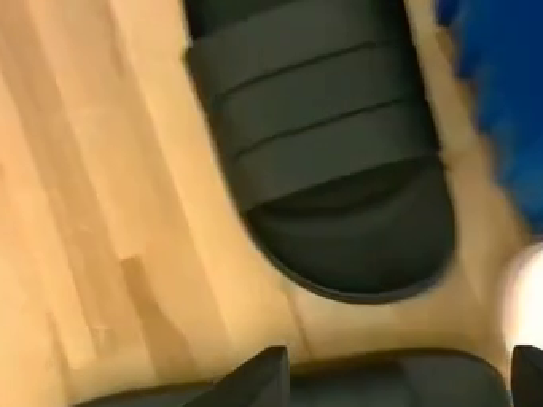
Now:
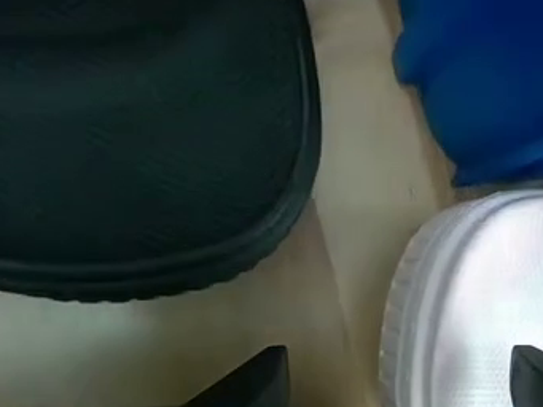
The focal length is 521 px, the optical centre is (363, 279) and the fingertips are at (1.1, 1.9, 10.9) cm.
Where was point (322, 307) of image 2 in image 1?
[464, 299]
